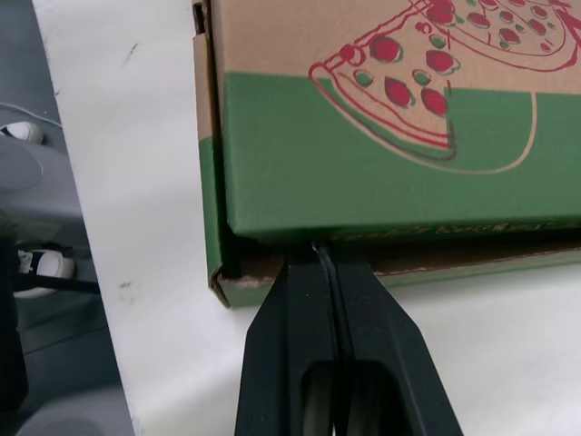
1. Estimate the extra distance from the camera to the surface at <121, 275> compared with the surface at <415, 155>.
About 0.052m
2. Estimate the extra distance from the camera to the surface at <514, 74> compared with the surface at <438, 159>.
About 0.024m
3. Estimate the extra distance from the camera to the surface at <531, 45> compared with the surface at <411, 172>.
About 0.037m
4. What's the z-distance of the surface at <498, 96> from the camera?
About 0.116m
